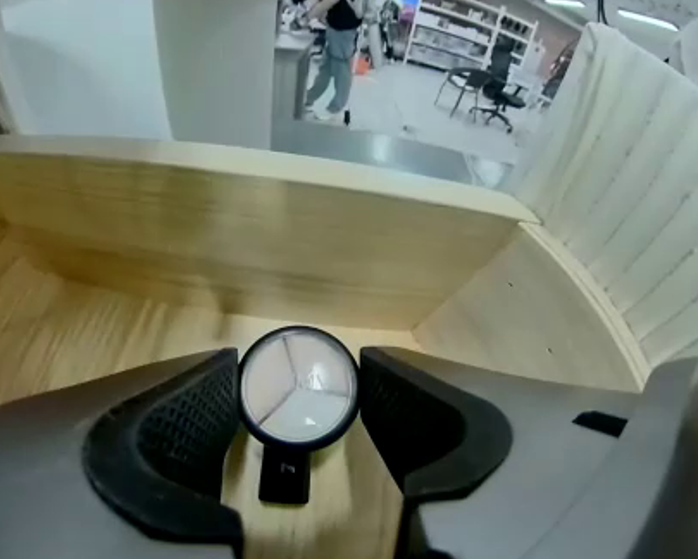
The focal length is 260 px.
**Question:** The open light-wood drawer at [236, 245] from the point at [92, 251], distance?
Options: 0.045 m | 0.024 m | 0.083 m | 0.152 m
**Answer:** 0.083 m

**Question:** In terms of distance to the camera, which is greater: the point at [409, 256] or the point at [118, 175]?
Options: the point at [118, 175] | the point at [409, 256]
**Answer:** the point at [409, 256]

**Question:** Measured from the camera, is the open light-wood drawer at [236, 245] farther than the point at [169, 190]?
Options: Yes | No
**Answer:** Yes

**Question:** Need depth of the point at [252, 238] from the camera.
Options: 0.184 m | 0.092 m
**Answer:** 0.092 m

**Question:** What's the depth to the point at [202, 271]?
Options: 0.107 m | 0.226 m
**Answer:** 0.107 m

